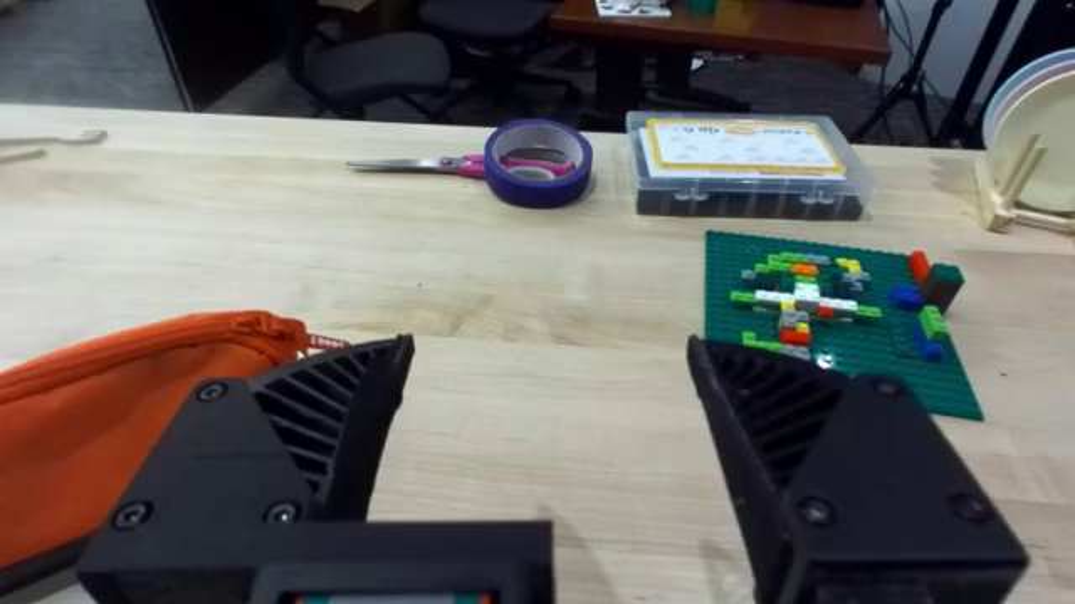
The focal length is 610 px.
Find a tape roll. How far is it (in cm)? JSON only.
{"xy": [528, 187], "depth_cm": 51.4}
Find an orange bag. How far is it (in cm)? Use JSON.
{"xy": [91, 400], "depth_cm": 27.2}
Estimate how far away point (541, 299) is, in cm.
43.9
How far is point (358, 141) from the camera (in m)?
0.621
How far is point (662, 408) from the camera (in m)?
0.365
